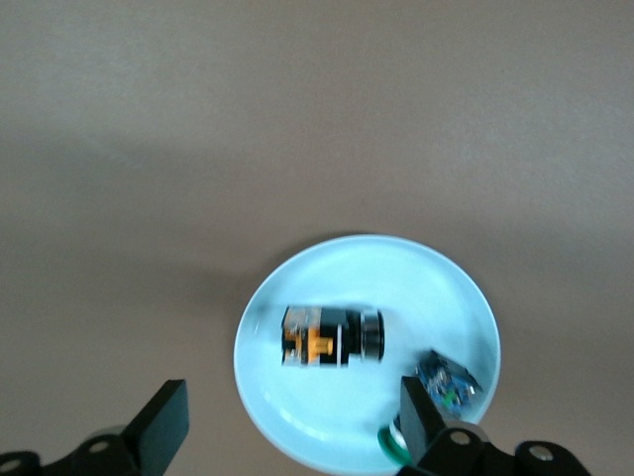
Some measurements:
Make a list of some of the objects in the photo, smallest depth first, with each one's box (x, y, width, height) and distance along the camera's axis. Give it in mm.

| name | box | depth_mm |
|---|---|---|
| black and orange cylinder | [281, 306, 103, 60] | 244 |
| light blue plate | [234, 235, 266, 240] | 293 |

